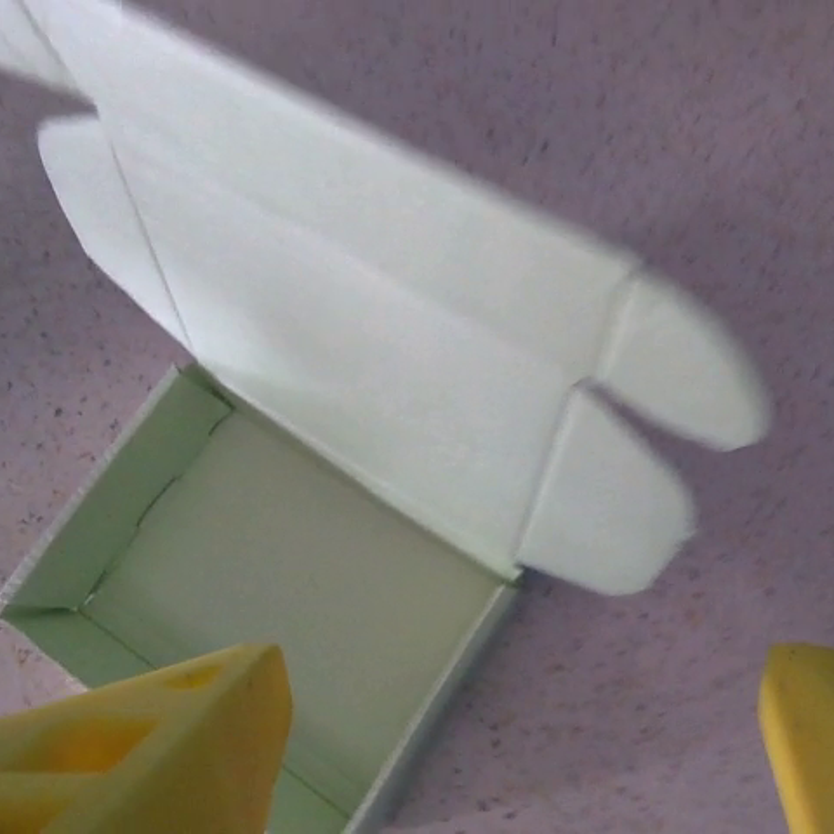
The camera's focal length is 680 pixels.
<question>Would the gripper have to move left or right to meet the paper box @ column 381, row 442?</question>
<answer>Pretty sure it's left.</answer>
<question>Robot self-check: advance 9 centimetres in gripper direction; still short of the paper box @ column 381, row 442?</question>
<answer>yep</answer>
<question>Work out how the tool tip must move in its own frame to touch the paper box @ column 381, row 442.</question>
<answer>The gripper should go 4.3 centimetres to the left, 2.7 centimetres down and 12.0 centimetres forward.</answer>
